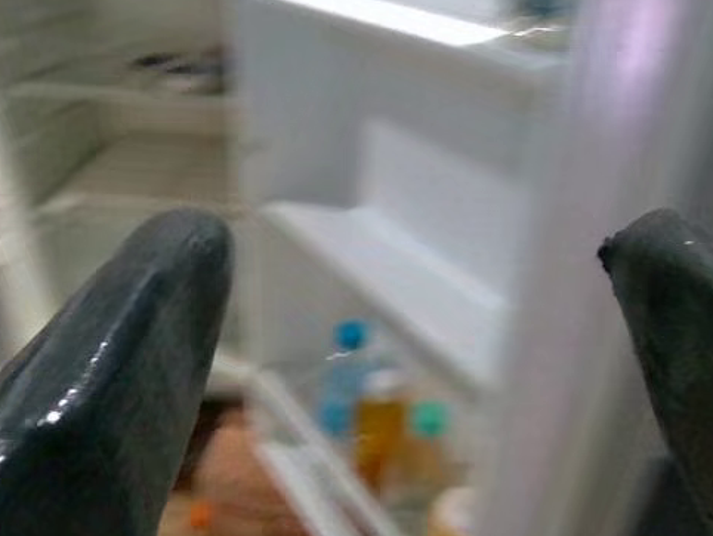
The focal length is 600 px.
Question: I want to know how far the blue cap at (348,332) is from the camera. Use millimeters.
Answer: I'd estimate 588 millimeters.

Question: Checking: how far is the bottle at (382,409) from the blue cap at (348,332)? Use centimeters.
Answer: Roughly 8.3 centimeters in a straight line.

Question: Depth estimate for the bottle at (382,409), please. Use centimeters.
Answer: About 54.1 centimeters from the camera.

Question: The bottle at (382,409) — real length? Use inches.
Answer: Best guess, 4.4 inches.

